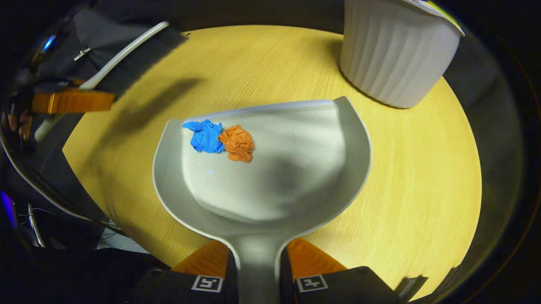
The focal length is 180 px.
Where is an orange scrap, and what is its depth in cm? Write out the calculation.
Pixel: (236, 139)
Edges: (227, 151), (251, 137)
Size in the image = sqrt((251 - 227)^2 + (151 - 137)^2) = 28 px
Physical size: about 2.8 cm
Depth = focal length * physical size / size in the image = 180 * 2.8 / 28 = 18.0 cm
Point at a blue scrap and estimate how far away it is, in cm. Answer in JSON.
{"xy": [206, 131], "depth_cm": 17.8}
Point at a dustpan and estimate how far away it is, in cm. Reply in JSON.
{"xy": [253, 203], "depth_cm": 14.9}
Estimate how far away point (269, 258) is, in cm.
9.3
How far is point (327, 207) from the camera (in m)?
0.125
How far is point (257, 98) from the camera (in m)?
0.213
